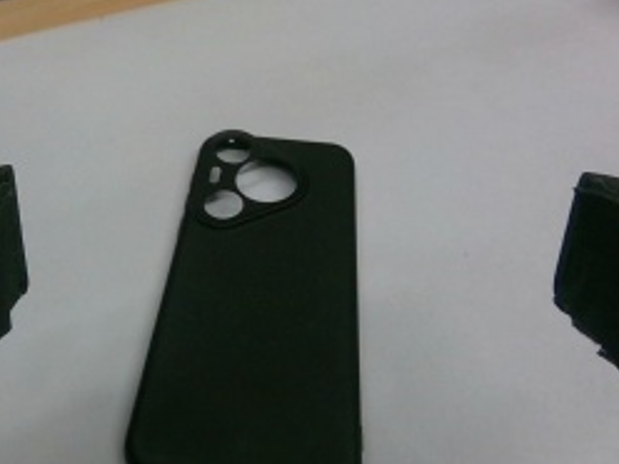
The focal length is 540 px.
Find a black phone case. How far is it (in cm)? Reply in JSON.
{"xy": [248, 395], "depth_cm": 18.6}
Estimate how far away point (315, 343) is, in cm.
20.0
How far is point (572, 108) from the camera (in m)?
0.314
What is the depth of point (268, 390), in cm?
18.8
